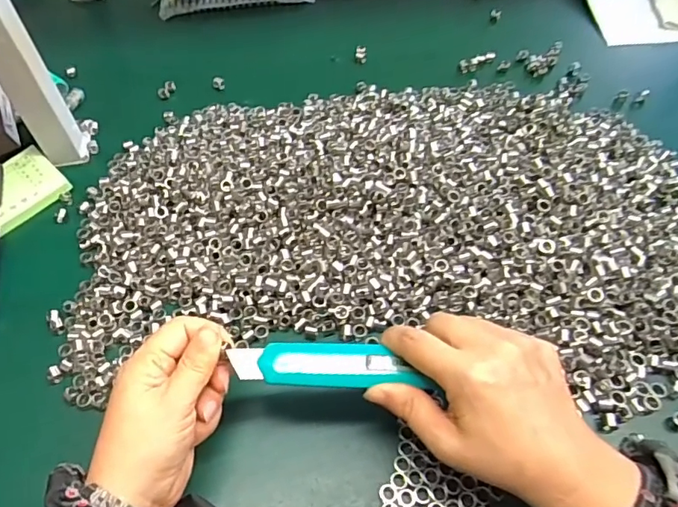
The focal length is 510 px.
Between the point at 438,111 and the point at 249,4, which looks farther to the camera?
the point at 249,4

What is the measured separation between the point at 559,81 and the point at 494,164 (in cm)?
16.7

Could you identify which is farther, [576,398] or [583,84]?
[583,84]

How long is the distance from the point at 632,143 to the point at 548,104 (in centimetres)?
8.1

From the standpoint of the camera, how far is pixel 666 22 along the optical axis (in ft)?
1.976

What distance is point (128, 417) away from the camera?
25.6 centimetres

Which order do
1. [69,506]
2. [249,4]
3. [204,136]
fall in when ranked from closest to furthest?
[69,506] < [204,136] < [249,4]

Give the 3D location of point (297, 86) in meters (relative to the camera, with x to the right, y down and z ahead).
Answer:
(-0.047, -0.180, 0.550)

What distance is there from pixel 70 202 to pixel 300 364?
0.292m

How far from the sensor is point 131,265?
0.389 m

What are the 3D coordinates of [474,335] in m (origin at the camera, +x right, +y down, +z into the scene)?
(0.073, 0.045, 0.280)

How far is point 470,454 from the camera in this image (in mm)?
258

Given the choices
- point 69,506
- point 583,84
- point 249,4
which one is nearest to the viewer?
point 69,506

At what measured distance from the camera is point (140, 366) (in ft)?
0.898

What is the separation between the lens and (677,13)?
610 mm

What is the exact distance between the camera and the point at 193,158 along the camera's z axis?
1.451 ft

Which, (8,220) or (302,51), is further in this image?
(302,51)

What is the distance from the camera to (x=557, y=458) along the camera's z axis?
0.253m

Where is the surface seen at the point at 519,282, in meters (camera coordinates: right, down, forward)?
(0.132, 0.022, 0.385)

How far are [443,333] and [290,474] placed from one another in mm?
134

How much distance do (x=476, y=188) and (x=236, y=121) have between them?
9.20 inches

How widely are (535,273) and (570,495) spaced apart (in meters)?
0.174

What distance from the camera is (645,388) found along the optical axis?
347 millimetres
